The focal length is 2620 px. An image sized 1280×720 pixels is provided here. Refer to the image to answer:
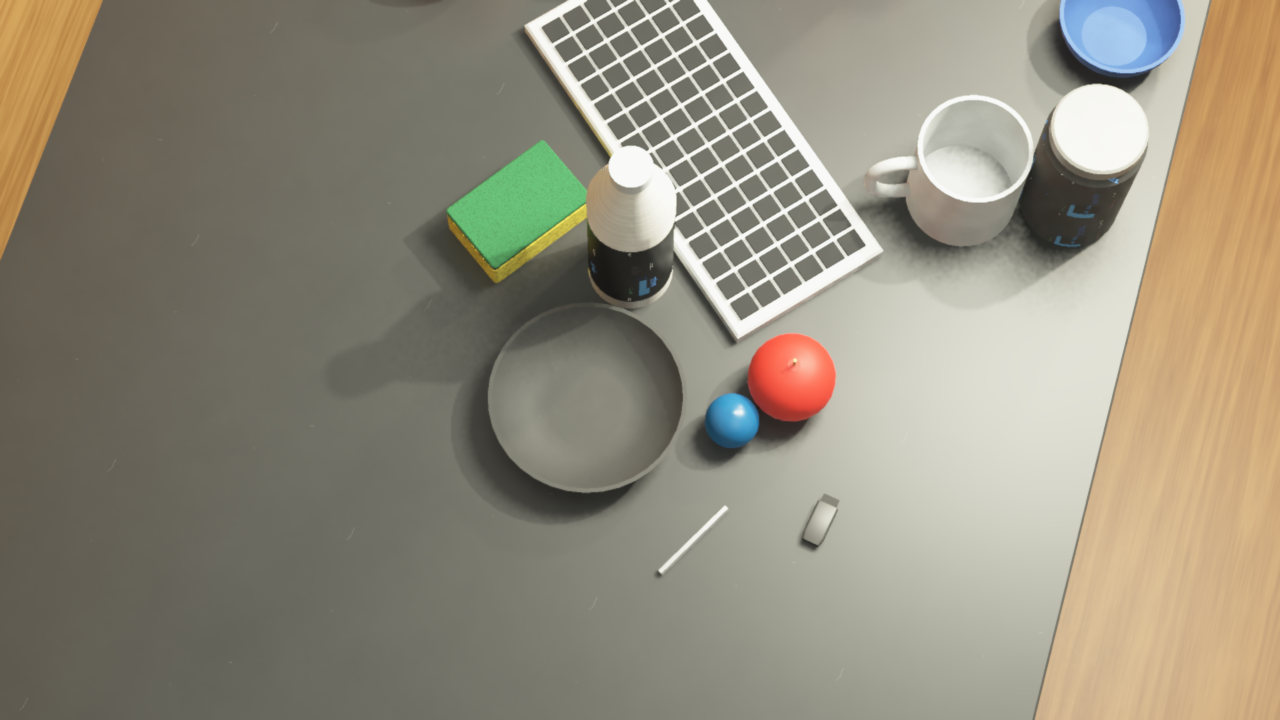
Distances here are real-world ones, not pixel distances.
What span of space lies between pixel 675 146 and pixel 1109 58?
0.34m

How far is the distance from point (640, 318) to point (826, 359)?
14.1cm

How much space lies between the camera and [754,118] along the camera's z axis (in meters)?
1.99

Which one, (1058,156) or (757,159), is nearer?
(1058,156)

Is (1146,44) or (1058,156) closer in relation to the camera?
(1058,156)

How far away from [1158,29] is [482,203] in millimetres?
540

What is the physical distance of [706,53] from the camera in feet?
6.57

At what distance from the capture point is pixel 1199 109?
2909 millimetres

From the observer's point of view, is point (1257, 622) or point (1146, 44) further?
point (1257, 622)

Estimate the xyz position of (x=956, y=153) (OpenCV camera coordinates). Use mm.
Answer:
(241, -157, 1992)

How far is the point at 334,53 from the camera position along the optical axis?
2.02 meters

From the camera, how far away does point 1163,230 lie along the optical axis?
2863 mm

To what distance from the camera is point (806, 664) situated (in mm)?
1871

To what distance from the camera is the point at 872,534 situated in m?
1.90

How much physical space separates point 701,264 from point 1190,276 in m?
1.05

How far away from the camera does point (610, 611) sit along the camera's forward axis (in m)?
1.88

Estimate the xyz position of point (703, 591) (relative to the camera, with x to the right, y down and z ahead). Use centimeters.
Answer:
(4.6, 16.7, 188.8)
